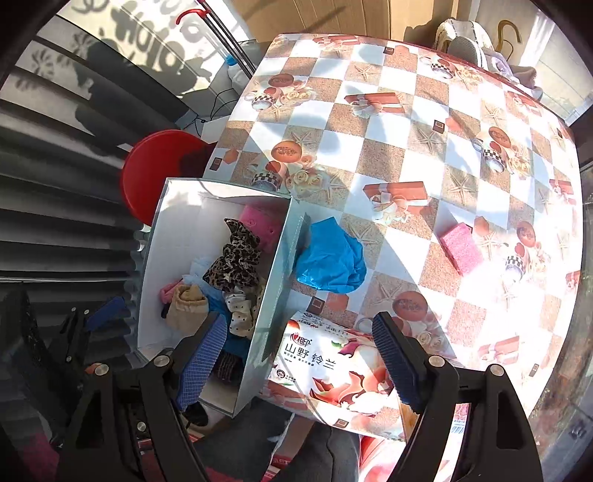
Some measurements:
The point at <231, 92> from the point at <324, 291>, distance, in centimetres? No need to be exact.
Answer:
Approximately 111 cm.
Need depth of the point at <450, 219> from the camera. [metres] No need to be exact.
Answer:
I'd estimate 0.27 m.
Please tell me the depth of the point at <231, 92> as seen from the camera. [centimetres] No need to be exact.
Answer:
Looks like 91 cm.
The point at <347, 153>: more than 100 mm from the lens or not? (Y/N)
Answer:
Y
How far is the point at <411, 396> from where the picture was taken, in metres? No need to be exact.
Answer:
Close to 0.07 m.
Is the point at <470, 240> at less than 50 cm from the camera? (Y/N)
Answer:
Y
